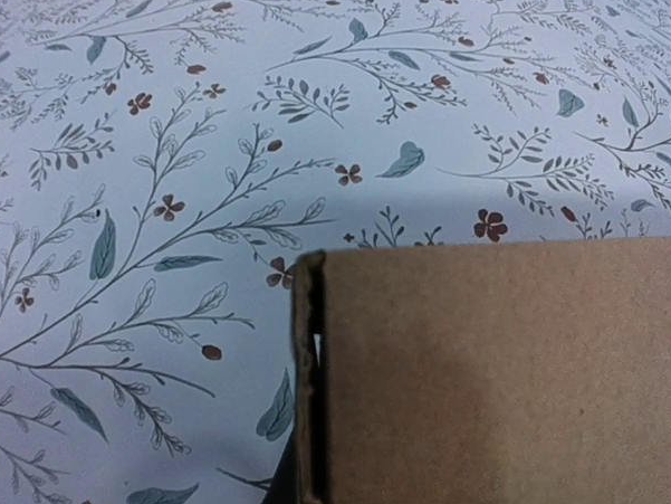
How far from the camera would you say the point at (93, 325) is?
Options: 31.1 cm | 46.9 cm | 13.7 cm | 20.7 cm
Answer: 13.7 cm
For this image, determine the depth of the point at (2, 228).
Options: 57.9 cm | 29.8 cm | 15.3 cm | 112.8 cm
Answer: 15.3 cm
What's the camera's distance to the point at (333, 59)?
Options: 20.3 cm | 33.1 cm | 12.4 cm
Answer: 20.3 cm
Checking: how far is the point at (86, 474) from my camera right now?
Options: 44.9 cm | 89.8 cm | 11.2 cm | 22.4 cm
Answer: 11.2 cm
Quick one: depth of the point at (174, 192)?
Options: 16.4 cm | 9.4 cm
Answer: 16.4 cm
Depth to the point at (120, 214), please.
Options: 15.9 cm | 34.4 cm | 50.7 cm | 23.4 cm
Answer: 15.9 cm
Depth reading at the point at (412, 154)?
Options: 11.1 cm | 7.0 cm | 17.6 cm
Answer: 17.6 cm
